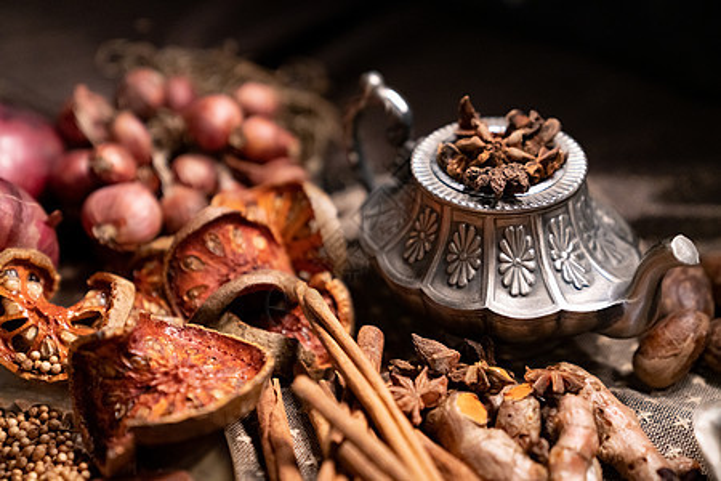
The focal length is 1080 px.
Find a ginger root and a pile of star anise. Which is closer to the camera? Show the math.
Ginger root: pixel (523, 419), depth ≈ 43.6 cm
Pile of star anise: pixel (502, 153), depth ≈ 48.0 cm
Compare the depths: 43.6 < 48.0
Closer: ginger root
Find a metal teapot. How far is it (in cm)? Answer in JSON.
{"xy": [503, 242], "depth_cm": 47.3}
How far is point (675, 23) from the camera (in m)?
0.713
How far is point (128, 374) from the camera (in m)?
0.441
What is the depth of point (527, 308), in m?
0.467
